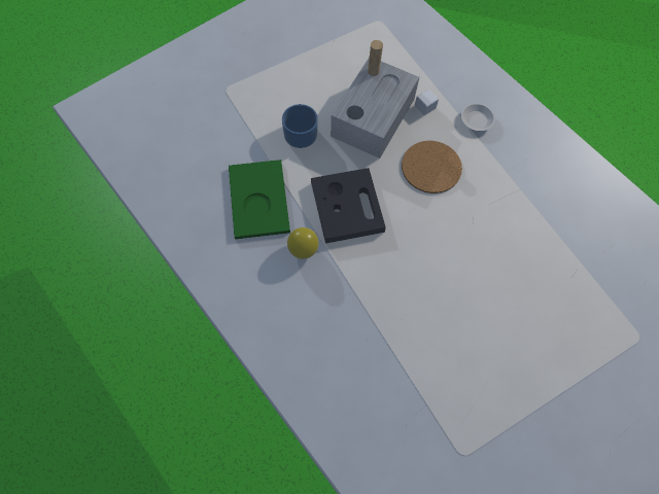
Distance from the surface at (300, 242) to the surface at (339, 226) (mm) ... 68
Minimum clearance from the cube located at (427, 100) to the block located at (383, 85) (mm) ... 5
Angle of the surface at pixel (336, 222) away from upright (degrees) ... 90
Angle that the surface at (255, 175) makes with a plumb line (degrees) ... 90
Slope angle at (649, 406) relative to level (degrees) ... 0
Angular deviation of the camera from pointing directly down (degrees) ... 24
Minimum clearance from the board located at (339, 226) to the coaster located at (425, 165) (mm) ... 50
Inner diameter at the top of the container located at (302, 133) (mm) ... 48
